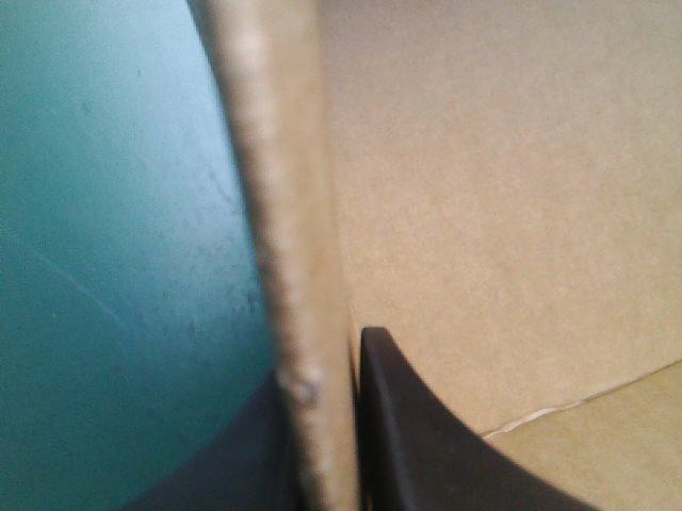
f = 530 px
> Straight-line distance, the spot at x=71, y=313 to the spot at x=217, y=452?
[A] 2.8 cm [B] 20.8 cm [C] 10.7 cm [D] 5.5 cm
B
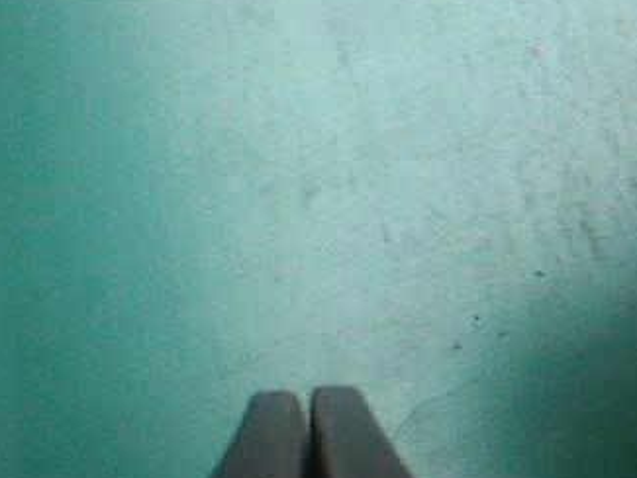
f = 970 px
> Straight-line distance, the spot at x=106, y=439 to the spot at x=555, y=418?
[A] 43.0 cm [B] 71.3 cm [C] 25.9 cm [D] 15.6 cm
D
